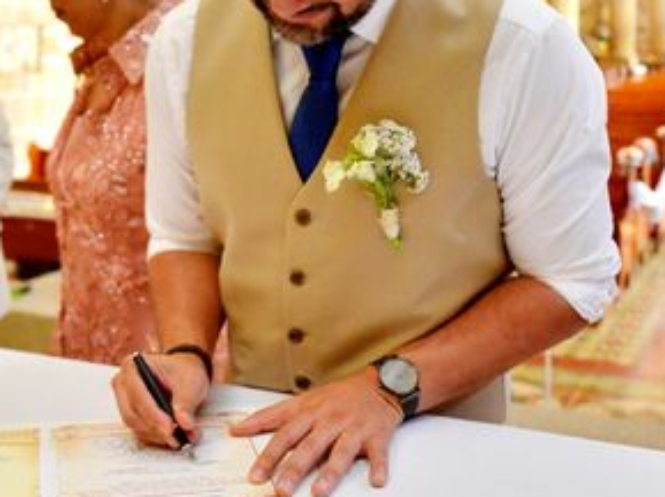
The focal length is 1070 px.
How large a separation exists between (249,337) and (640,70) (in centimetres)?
1624

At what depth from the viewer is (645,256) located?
680cm

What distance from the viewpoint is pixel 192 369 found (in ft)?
4.44

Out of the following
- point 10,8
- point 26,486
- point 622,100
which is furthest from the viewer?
point 622,100

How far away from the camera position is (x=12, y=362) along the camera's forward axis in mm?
1547

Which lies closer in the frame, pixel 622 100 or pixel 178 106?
pixel 178 106

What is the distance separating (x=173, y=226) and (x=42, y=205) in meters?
4.46

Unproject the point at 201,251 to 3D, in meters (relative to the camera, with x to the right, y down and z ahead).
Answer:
(-0.20, 0.00, 1.63)

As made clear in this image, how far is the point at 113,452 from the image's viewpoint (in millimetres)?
1237

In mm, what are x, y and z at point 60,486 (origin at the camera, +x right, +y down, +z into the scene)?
(-285, 249, 1135)

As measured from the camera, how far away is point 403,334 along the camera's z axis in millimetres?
1455

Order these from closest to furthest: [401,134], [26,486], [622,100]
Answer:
1. [26,486]
2. [401,134]
3. [622,100]

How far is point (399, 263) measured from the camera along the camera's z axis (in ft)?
4.70

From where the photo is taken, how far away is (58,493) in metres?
1.12

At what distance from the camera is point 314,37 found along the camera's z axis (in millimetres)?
1335

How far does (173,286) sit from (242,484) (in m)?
0.49

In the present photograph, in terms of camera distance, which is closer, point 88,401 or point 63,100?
point 88,401

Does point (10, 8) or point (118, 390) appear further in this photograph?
point (10, 8)

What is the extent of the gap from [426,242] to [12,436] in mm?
574

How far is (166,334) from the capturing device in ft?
4.95

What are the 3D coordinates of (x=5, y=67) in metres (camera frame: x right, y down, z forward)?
(-2.55, -1.41, 8.24)

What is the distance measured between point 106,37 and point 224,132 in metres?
0.67

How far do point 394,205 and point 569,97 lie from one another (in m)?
0.27
